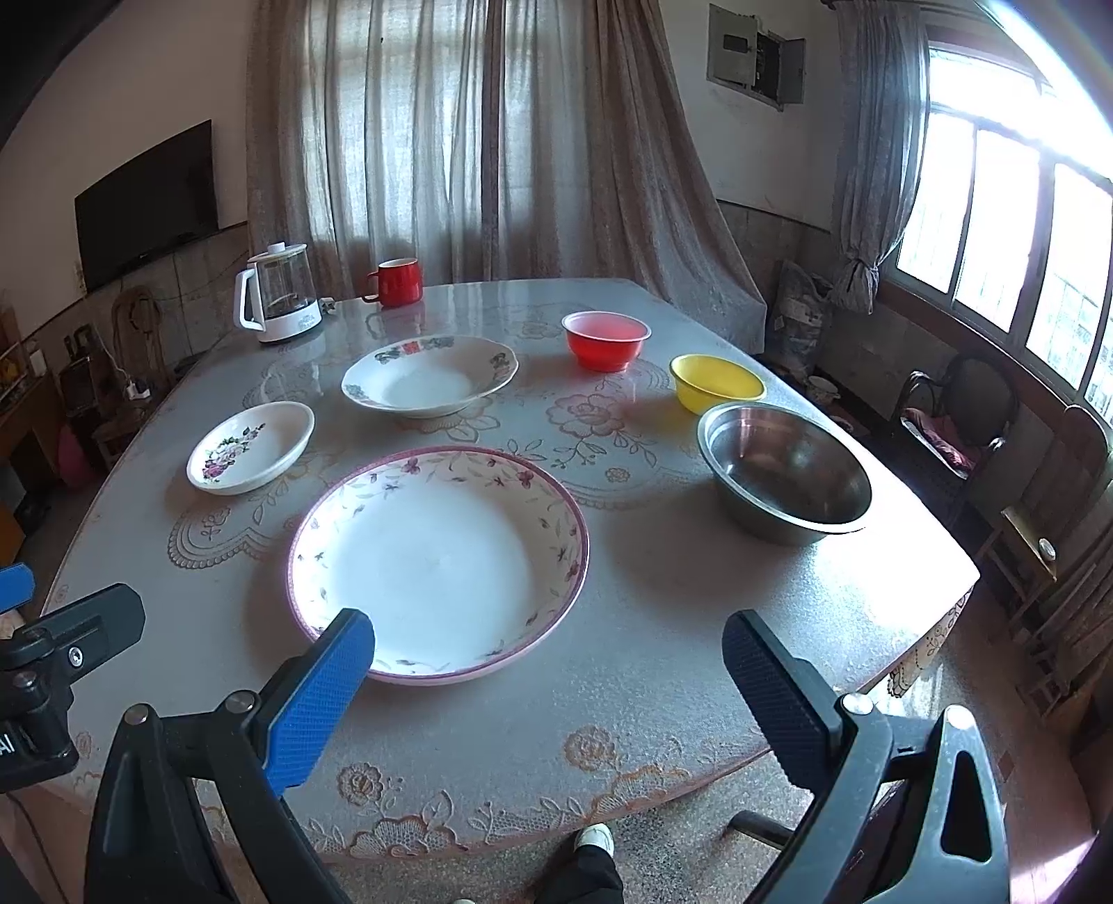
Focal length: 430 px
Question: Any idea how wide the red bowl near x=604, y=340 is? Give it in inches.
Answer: 3.7 in

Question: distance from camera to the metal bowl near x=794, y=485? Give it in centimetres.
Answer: 35.5 cm

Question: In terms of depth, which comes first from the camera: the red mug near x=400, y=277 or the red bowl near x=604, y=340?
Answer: the red bowl

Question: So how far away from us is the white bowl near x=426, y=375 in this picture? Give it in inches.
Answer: 19.6 in

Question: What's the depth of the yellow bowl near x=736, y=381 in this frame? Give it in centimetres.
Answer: 48.0 cm

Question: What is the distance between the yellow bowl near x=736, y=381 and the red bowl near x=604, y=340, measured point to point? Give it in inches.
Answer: 6.7 in

